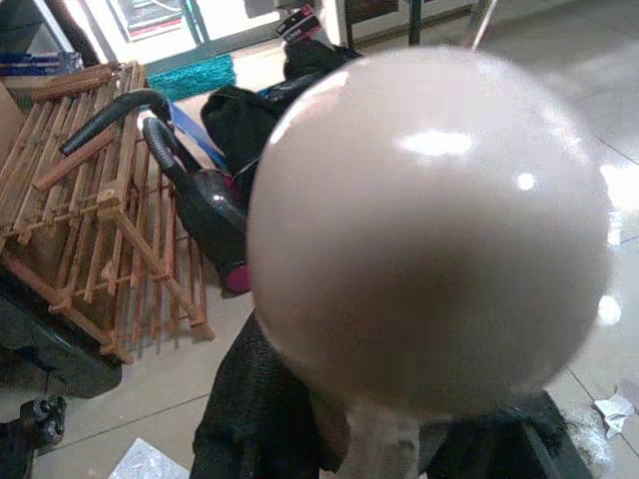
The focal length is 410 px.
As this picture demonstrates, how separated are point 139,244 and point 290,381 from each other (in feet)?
2.398

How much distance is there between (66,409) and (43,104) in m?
0.715

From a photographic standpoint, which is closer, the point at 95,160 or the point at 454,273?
the point at 454,273

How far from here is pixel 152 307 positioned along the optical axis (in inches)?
41.61

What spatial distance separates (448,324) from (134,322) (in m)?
1.098

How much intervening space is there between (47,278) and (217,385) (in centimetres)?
89.1

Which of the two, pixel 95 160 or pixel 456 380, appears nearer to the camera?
pixel 456 380

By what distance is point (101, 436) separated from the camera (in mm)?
867

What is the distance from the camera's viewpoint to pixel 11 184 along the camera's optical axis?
0.742 m

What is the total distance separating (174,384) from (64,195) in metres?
0.472

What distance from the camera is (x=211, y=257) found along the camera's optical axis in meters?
0.969

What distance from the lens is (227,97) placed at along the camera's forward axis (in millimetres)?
1002

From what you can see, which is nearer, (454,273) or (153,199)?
(454,273)

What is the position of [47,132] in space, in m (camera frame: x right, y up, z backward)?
(-0.596, 0.225, -0.870)

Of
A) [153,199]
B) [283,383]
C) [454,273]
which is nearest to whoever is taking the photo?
[454,273]

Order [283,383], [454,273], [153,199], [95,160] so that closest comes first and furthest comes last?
[454,273]
[283,383]
[95,160]
[153,199]

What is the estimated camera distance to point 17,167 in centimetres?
77.7

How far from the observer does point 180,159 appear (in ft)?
3.075

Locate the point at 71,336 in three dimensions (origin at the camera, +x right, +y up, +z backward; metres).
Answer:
(-0.513, -0.204, -0.819)

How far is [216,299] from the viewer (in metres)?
1.052

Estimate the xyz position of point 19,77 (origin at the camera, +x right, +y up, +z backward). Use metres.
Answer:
(-0.792, 0.414, -1.051)

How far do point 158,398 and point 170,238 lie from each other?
0.365 m

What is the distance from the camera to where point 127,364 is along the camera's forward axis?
0.970m
